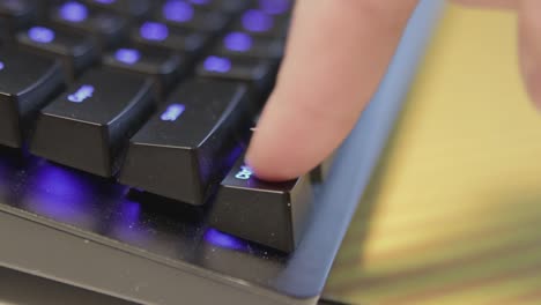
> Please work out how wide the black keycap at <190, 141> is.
1.5 centimeters
